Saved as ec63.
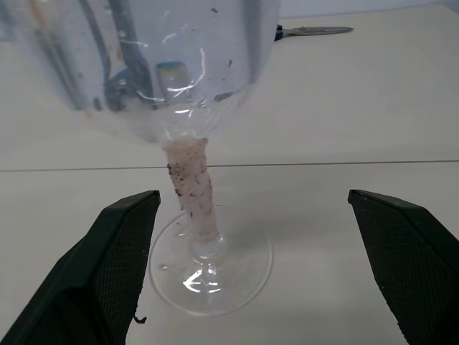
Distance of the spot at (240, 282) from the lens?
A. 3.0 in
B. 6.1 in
B. 6.1 in
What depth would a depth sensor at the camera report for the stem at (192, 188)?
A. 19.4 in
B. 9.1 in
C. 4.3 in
C. 4.3 in
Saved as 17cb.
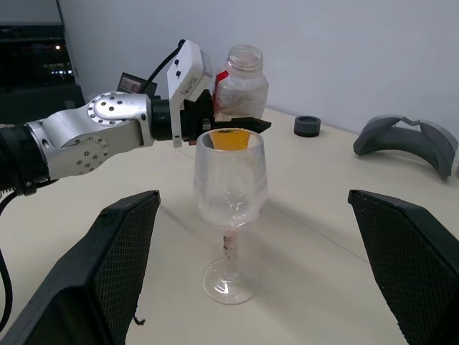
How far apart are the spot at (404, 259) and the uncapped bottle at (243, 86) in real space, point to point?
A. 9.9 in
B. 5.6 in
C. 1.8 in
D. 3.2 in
A. 9.9 in
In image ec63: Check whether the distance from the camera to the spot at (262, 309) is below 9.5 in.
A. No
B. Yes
B. Yes
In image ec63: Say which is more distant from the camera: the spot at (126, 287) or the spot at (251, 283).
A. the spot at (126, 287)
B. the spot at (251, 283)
B. the spot at (251, 283)
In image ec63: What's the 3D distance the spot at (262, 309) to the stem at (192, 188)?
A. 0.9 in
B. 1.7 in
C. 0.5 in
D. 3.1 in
D. 3.1 in
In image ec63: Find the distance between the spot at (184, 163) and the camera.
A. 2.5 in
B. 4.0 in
B. 4.0 in
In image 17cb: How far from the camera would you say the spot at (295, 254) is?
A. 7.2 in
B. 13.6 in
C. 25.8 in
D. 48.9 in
B. 13.6 in
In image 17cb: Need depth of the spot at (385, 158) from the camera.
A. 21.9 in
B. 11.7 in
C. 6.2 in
A. 21.9 in
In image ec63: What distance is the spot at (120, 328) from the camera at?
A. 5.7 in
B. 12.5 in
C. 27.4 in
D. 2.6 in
D. 2.6 in
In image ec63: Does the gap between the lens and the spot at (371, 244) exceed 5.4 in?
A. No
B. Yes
A. No
